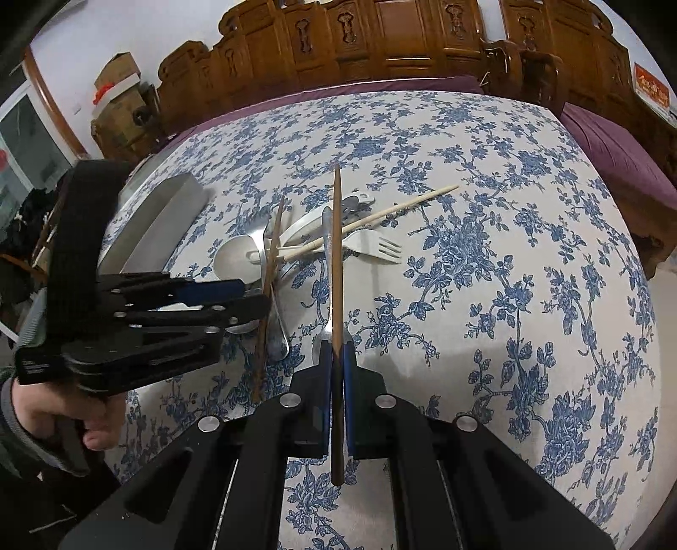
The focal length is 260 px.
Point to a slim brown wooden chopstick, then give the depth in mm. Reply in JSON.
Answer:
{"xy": [337, 262], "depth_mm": 140}

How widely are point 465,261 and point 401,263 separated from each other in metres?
0.054

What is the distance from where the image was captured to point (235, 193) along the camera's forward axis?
1.145ft

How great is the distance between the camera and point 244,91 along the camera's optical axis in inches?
43.75

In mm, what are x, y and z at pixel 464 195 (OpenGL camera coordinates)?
(132, 93, -235)

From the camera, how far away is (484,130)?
0.980ft

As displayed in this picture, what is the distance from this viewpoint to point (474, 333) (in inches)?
6.44

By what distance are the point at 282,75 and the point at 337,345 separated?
1440 mm

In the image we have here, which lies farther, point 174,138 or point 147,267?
point 174,138

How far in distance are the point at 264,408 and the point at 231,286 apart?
5.66 inches

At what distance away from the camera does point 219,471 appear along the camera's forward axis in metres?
0.053

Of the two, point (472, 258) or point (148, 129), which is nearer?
point (472, 258)

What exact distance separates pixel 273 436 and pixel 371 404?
1.35 inches

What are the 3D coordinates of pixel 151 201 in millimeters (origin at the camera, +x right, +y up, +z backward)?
(-332, 151, -362)

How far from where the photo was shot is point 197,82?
3.673 feet

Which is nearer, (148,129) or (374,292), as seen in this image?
(374,292)

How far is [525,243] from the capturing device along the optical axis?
0.188 meters

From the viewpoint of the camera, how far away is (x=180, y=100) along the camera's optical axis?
1241 mm
